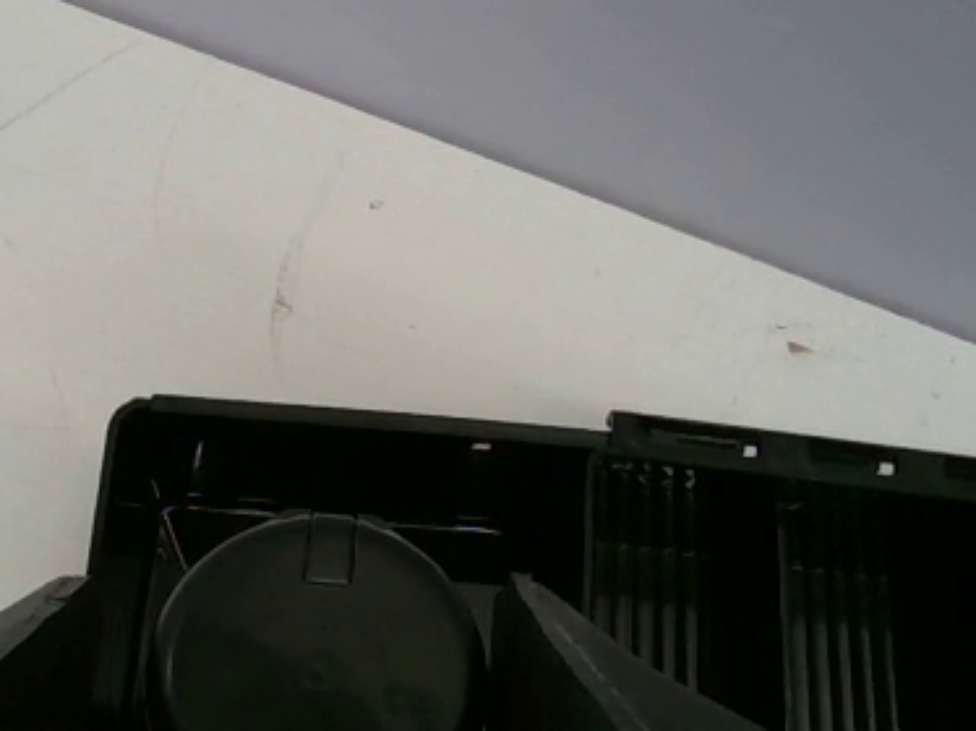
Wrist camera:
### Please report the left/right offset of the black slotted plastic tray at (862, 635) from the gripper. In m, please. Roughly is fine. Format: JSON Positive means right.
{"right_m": 0.12}

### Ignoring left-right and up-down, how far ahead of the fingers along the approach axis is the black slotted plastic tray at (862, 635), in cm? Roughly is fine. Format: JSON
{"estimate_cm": 3}

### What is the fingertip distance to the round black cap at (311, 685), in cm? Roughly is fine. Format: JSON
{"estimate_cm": 3}

